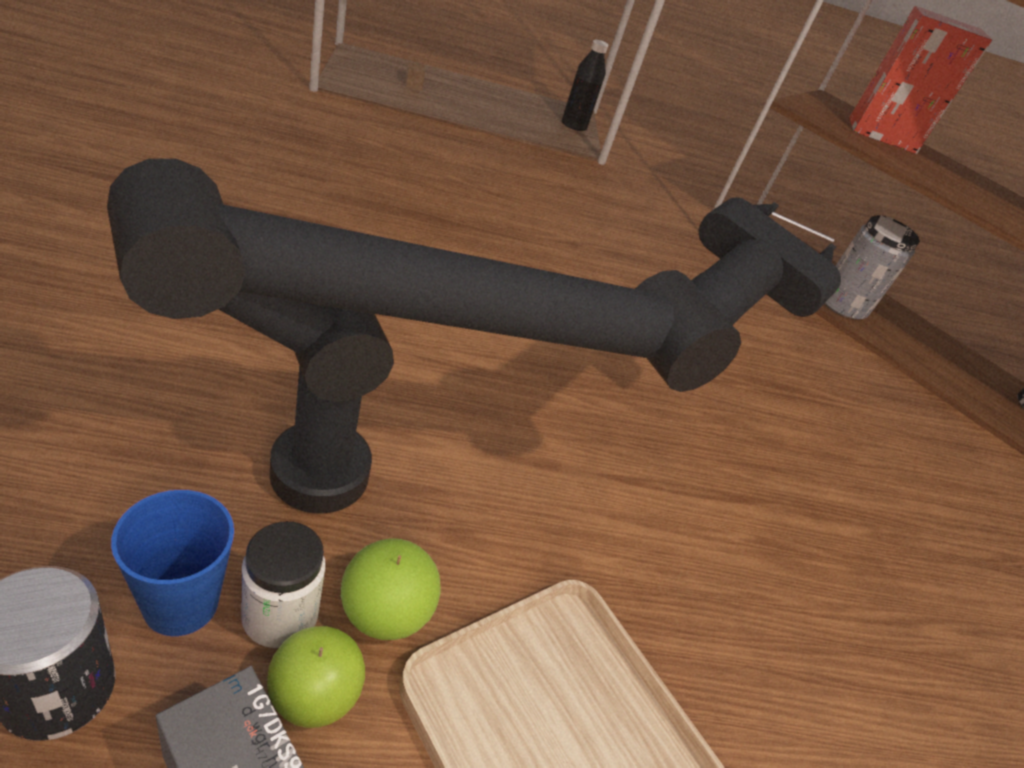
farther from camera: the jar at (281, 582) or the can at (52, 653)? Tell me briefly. The jar.
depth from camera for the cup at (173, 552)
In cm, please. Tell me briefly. Looks like 59.4 centimeters.
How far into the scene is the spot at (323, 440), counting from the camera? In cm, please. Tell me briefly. Roughly 64.8 centimeters from the viewpoint.
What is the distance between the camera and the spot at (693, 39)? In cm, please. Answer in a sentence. It's about 223.6 centimeters away.
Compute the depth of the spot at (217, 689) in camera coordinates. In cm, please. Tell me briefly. Roughly 48.9 centimeters from the viewpoint.
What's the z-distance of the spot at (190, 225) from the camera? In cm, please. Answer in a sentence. The depth is 43.6 centimeters.
